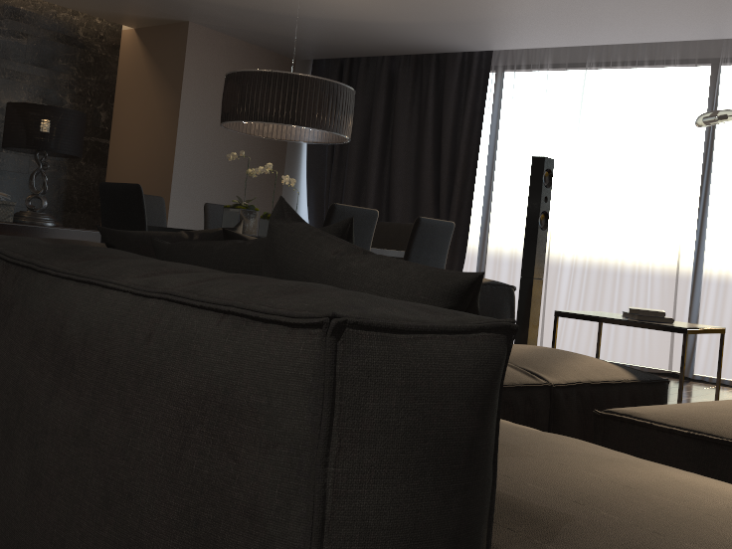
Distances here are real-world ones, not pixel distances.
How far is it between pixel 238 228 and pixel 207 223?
3399 mm

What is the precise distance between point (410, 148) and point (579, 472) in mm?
6743

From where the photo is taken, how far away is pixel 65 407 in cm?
122

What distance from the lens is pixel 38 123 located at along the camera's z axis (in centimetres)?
692

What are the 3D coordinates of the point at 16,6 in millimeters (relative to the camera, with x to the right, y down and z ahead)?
(-2833, -2186, 7269)

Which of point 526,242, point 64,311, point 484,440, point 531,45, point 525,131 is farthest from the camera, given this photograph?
point 525,131

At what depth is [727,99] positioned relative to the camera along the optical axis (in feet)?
21.2

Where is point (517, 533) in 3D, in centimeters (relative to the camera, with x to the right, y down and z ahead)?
(19, 33, 113)

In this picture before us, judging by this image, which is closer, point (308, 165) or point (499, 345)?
point (499, 345)

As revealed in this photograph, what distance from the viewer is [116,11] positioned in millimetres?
7305

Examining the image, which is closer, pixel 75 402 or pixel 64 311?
pixel 75 402

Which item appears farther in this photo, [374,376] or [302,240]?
[302,240]

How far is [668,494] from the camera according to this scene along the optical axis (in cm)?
129

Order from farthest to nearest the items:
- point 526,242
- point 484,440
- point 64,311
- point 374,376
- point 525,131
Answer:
point 525,131, point 526,242, point 64,311, point 484,440, point 374,376

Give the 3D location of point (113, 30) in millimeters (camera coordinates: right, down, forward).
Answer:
(-2243, -2187, 7927)

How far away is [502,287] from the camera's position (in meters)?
3.73

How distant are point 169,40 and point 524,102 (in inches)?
122

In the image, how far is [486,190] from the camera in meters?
7.63

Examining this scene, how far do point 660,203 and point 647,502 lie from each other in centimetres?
585

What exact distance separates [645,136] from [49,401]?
6.32 m

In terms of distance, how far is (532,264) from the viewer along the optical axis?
408cm

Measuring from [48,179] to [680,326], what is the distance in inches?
230

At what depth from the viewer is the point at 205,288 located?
1104mm
